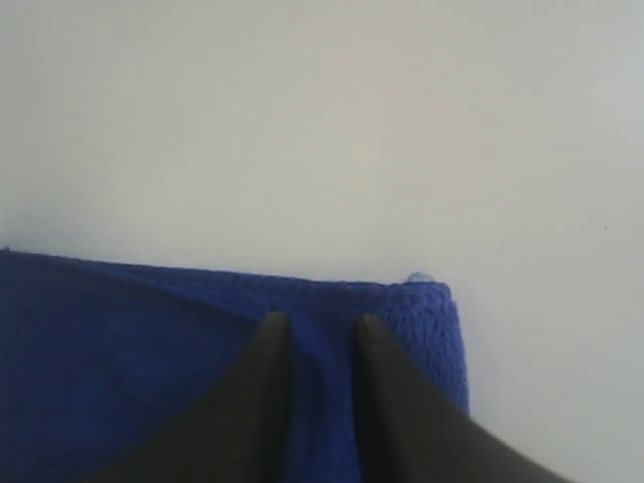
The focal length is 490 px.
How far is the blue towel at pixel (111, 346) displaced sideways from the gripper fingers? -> 2.5 inches left or so.
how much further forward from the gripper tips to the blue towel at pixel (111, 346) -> 1.1 inches ahead.
